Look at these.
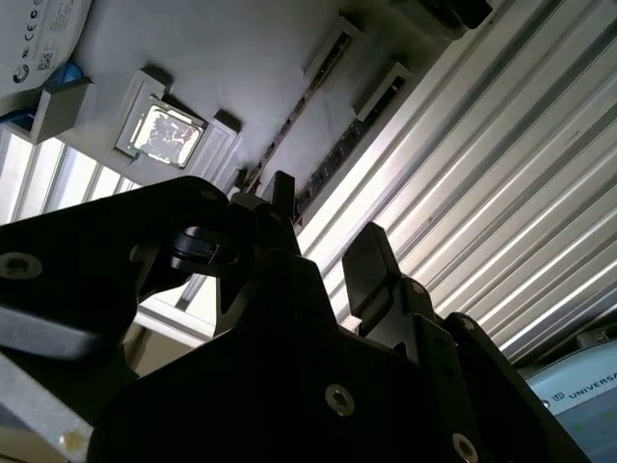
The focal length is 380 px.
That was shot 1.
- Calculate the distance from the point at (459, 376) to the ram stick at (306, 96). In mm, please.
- ~182 mm
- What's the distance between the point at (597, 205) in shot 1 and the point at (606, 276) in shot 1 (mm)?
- ~69 mm
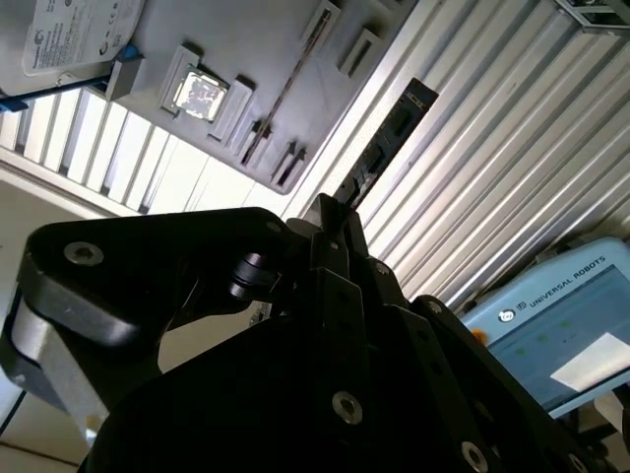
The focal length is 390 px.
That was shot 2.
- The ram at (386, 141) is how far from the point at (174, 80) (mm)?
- ~235 mm
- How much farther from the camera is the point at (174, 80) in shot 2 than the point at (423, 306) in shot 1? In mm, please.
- 197 mm
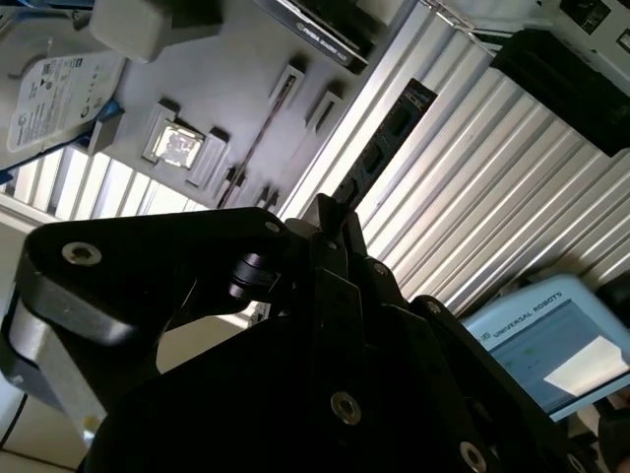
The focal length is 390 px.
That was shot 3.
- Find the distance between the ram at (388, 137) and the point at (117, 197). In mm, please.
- ~325 mm
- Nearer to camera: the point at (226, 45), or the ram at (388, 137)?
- The ram at (388, 137)
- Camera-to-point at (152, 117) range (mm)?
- ~324 mm
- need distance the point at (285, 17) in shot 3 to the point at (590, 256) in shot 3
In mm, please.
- ~386 mm
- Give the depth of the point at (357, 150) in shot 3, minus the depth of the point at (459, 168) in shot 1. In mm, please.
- 99 mm
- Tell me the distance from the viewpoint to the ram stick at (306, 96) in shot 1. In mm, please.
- ~222 mm
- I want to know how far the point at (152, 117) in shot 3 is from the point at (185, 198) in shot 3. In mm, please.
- ~83 mm
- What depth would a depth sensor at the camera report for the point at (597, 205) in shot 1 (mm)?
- ~264 mm
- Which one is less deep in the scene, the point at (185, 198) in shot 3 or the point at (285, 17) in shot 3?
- The point at (285, 17) in shot 3
